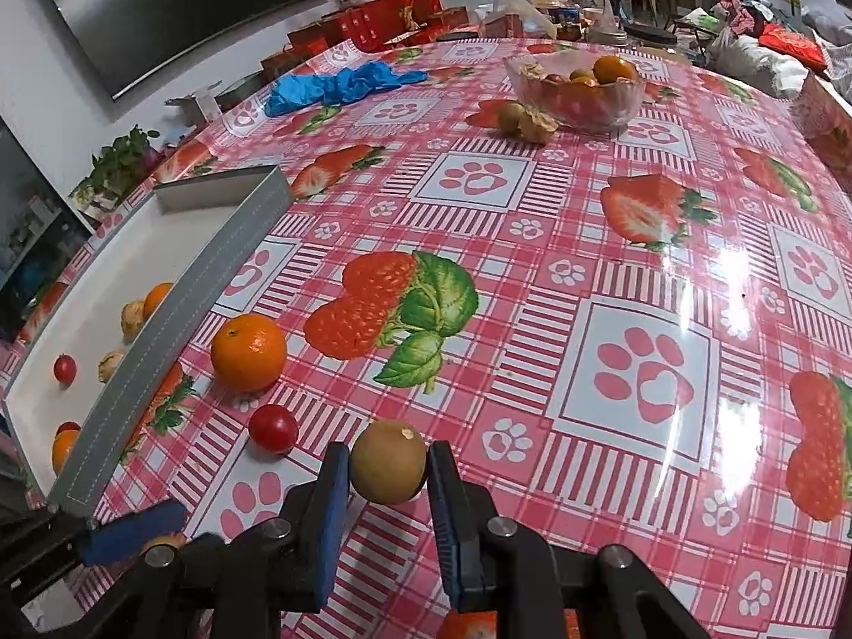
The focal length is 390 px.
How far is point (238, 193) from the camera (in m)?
0.307
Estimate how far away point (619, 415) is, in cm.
13.4
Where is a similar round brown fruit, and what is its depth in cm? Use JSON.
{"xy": [388, 470], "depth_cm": 11.0}
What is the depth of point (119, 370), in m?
0.189
